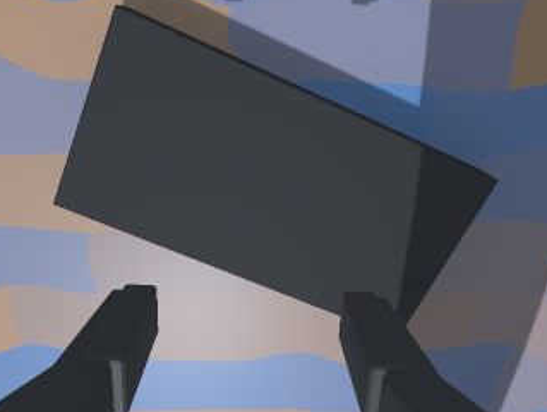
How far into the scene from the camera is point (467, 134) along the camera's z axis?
0.700 ft

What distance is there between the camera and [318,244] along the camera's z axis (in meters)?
0.206

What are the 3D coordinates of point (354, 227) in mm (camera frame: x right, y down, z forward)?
(34, 9, 204)

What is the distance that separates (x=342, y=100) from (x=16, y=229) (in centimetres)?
16.2

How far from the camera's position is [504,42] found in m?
0.201

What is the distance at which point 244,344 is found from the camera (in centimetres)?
24.6

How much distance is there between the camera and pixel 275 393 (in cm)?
25.7

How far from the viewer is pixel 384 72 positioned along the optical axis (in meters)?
0.203

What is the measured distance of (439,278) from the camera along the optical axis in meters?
0.237

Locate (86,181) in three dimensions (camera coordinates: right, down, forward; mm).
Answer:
(-77, -10, 192)

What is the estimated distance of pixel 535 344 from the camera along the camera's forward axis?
25.2 centimetres
